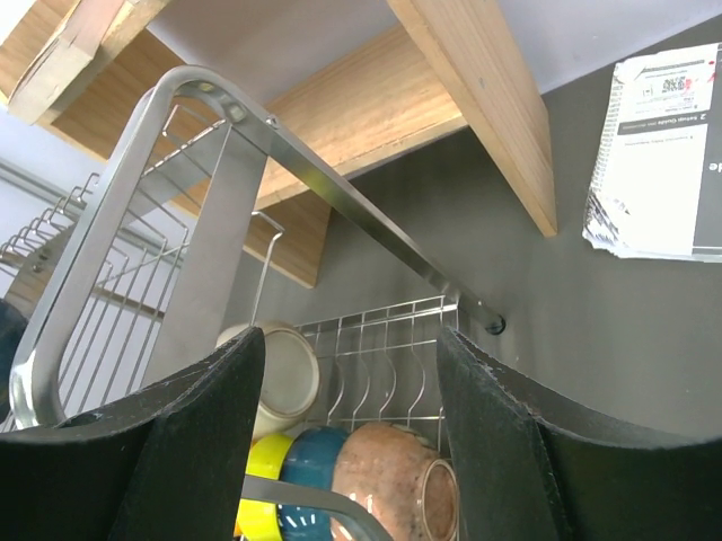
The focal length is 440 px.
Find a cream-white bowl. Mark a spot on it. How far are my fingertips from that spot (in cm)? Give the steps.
Where the fingertips would meet: pixel (349, 334), depth ≈ 14.9 cm
Cream-white bowl: pixel (291, 374), depth ≈ 52.6 cm
Ahead = object depth − fingertip depth = 52.6 − 14.9 = 37.7 cm
Right of the fingertips ≈ -7.8 cm
Down from the fingertips ≈ 9.9 cm
Straight-line distance = √(ahead² + right² + down²) = √(37.7² + (-7.8)² + 9.9²) = 39.8 cm
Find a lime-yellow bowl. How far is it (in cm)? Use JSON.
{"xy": [256, 519], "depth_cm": 42.5}
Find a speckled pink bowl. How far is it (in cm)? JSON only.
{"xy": [389, 470], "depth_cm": 33.8}
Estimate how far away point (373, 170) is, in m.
0.773
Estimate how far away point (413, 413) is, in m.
0.514
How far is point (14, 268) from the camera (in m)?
0.452
